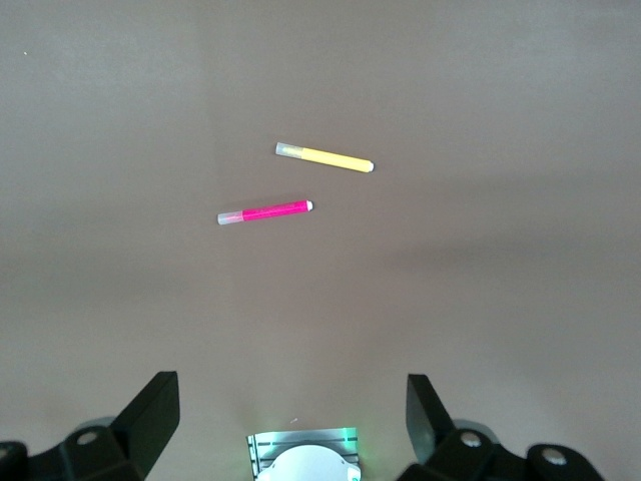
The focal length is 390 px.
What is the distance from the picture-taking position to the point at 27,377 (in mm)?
635

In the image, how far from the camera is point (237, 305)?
0.599 metres

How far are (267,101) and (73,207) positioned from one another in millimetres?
314

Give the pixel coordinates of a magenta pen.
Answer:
(264, 212)

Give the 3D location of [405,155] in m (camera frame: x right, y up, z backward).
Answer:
(0.112, 0.118, -0.529)

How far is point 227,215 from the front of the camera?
1.806 ft

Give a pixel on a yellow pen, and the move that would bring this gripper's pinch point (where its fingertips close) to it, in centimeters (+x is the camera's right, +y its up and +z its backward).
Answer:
(323, 158), offset (1.1, 17.2, -36.1)

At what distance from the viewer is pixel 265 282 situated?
1.926ft

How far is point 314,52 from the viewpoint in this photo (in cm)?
48.5

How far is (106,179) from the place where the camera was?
53.1 centimetres

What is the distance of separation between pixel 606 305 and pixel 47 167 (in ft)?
2.815

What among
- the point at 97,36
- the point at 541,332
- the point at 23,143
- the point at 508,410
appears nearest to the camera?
the point at 97,36

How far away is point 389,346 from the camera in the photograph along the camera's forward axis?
0.630 meters

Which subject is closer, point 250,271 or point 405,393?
point 250,271

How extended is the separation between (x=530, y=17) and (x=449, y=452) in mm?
551

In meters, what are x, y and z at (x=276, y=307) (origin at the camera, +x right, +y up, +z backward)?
(-0.071, -0.101, -0.601)

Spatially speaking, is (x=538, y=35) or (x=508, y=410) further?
(x=508, y=410)

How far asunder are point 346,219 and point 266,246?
0.398ft

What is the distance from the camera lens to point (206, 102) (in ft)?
1.644
